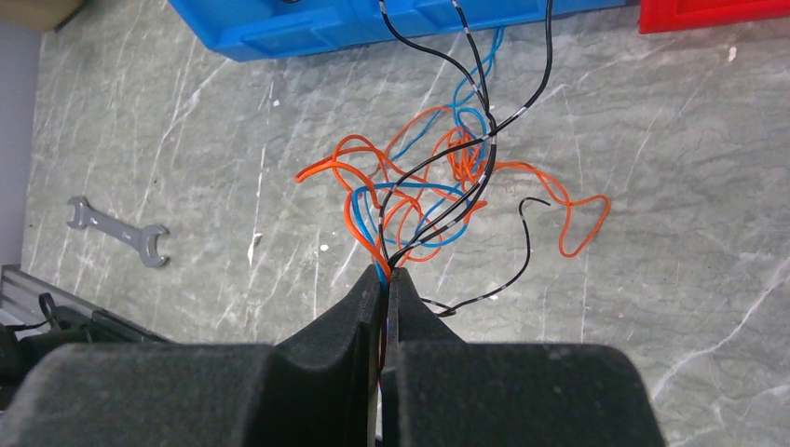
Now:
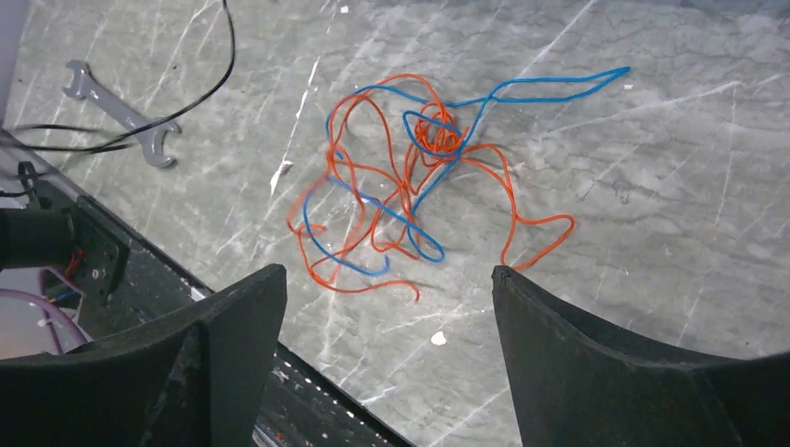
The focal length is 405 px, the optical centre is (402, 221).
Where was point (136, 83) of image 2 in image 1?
[126, 202]
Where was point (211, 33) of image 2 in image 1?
[180, 147]
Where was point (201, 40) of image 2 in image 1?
[172, 154]
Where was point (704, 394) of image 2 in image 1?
on the gripper
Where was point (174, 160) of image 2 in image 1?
[167, 258]
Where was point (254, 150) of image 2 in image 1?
[230, 231]
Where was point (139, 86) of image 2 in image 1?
[129, 204]
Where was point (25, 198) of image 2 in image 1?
[46, 326]
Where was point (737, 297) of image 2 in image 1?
[614, 245]
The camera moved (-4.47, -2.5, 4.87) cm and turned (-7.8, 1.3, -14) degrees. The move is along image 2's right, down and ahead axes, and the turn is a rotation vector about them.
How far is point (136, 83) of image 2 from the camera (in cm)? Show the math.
Match in image 1: (126, 202)
Lens distortion: small
Corrected for the turn = (126, 202) rotated by (7.8, -1.3, 14) degrees = (125, 75)
Parallax in x = 125 − 136 = -11 px
Pixels from centre = 125 − 402 = -277 px
Depth = (focal length × move right − pixels from centre × move ahead) / parallax = (405 × (-4.47) − (-277) × 4.87) / (-11) = (-1810.35 − (-1348.99)) / (-11) = -461.36 / (-11) = 41.9 cm
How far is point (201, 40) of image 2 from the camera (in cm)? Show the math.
Match in image 1: (172, 154)
Lens distortion: small
Corrected for the turn = (172, 154) rotated by (7.8, -1.3, 14) degrees = (181, 36)
Parallax in x = 181 − 201 = -20 px
Pixels from centre = 181 − 402 = -221 px
Depth = (focal length × move right − pixels from centre × move ahead) / parallax = (405 × (-4.47) − (-221) × 4.87) / (-20) = (-1810.35 − (-1076.27)) / (-20) = -734.08 / (-20) = 36.7 cm
